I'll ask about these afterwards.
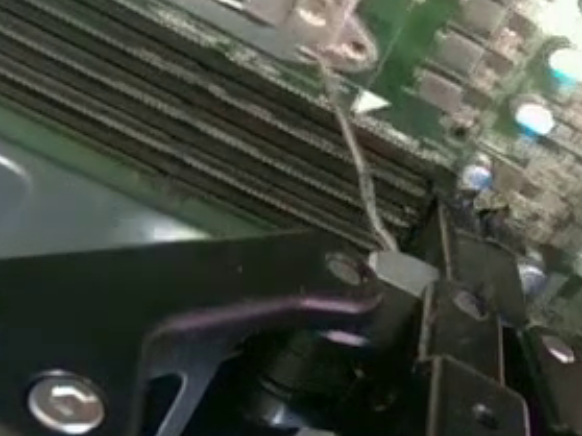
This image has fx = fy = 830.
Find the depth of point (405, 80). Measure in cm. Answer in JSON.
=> {"value_cm": 20.3}
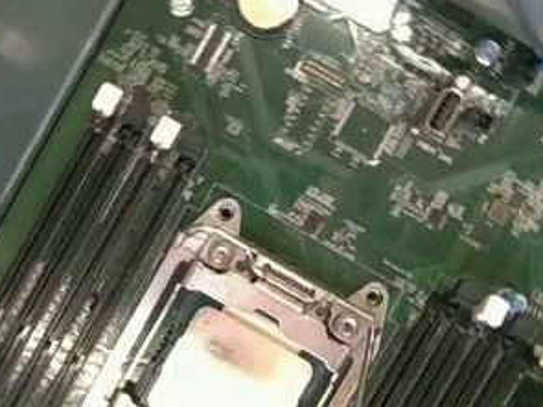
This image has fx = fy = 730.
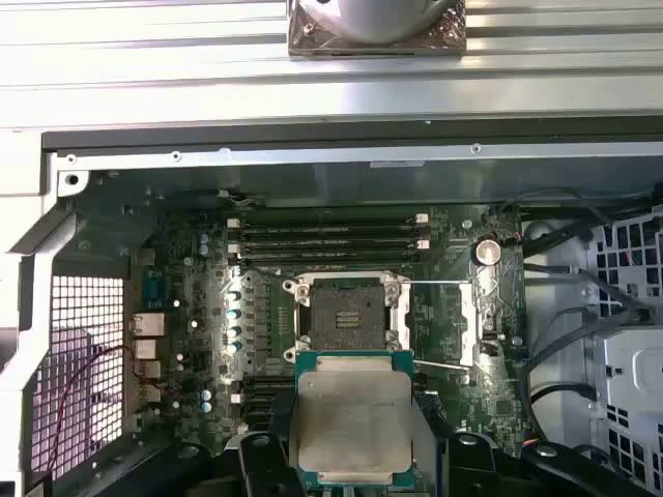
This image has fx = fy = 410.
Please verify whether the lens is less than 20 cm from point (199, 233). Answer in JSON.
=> {"value": false}
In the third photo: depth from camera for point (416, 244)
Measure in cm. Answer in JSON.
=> {"value_cm": 32.0}
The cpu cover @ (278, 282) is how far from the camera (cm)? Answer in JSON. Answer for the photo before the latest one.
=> {"value_cm": 23.6}
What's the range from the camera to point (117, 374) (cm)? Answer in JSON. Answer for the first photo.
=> {"value_cm": 7.7}
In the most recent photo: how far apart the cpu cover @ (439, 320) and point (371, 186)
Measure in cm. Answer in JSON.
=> {"value_cm": 12.4}
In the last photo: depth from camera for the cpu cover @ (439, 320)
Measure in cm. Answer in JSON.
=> {"value_cm": 32.9}
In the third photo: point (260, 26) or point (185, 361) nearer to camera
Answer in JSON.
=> {"value": "point (185, 361)"}
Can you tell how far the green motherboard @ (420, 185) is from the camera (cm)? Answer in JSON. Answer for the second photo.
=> {"value_cm": 24.8}
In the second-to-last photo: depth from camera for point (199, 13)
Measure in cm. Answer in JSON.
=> {"value_cm": 23.9}
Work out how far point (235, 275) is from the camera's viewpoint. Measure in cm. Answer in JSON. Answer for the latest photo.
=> {"value_cm": 33.2}
